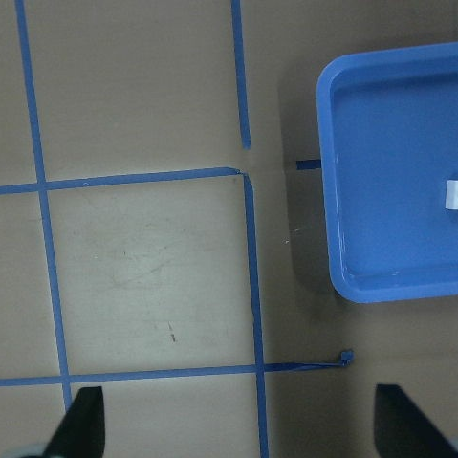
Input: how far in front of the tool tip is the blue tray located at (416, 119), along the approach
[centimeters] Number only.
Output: 35.4
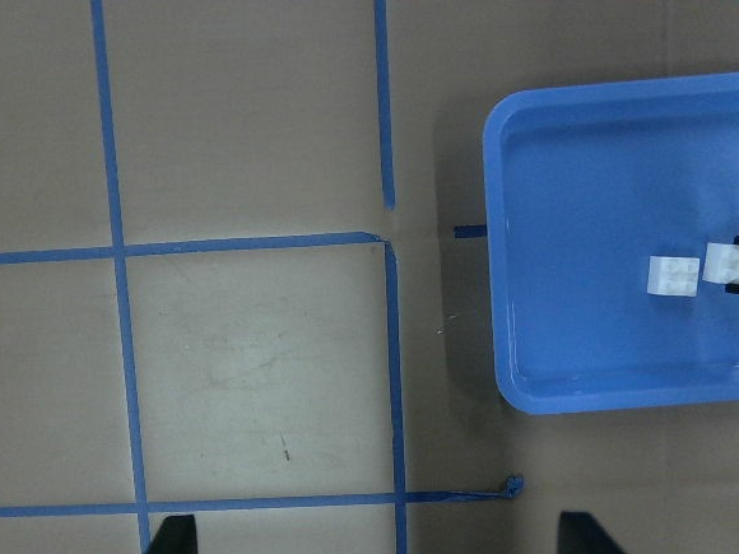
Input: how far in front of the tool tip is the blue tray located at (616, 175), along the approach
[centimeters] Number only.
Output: 36.4
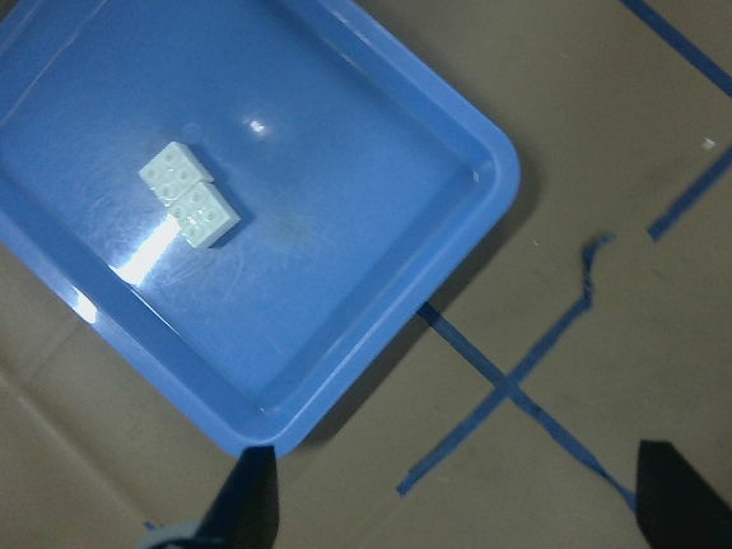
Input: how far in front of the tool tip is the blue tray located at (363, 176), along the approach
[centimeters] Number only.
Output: 24.5
